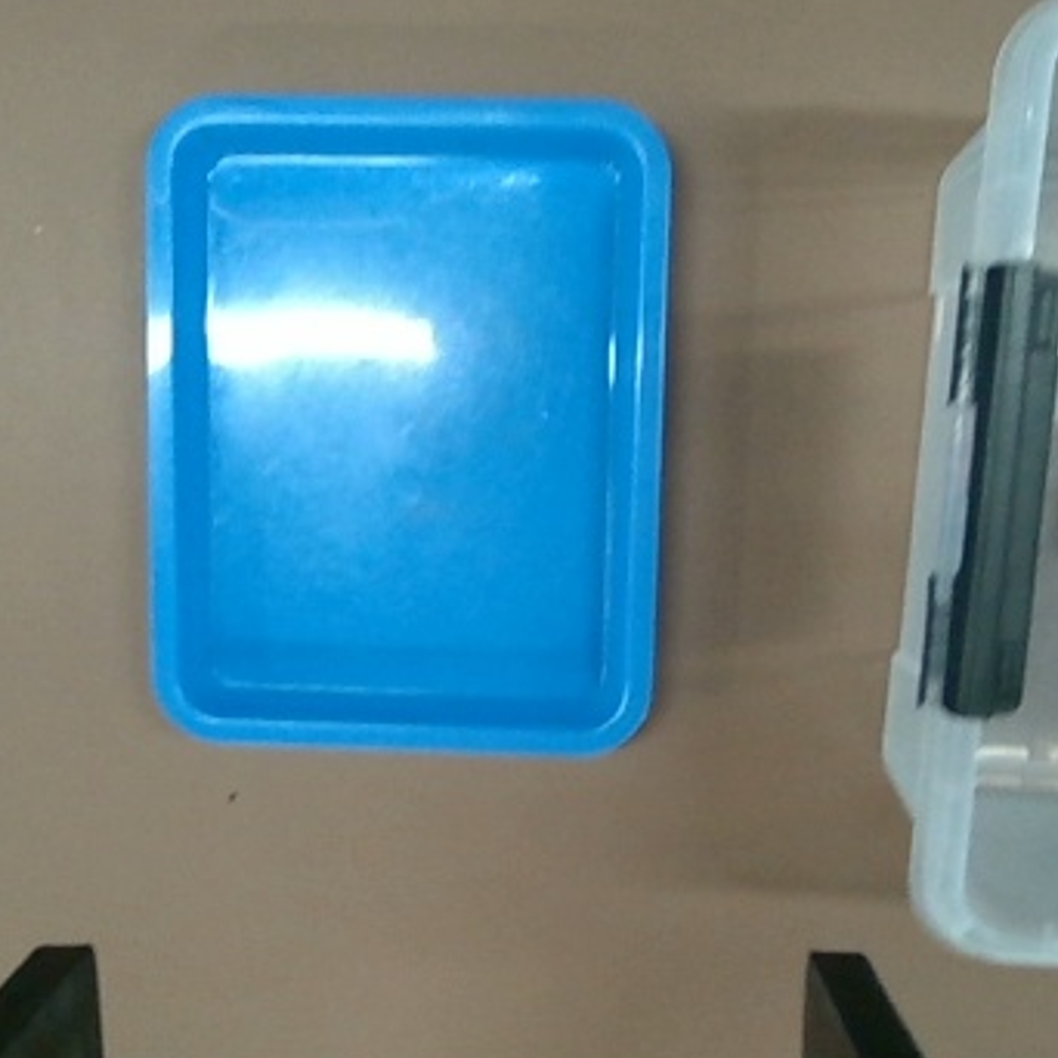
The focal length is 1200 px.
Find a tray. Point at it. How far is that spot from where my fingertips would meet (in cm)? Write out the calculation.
Where the fingertips would meet: pixel (451, 1023), depth ≈ 16.4 cm
Tray: pixel (406, 419), depth ≈ 63.7 cm
Forward = object depth - fingertip depth = 63.7 - 16.4 = 47.3 cm
Right of the fingertips ≈ -5.3 cm
Down from the fingertips ≈ -14.2 cm
Straight-line distance = √(forward² + right² + down²) = √(47.3² + (-5.3)² + (-14.2)²) = 49.7 cm
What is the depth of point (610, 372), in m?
0.630
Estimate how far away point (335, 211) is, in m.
0.624
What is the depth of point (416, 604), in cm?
65.0
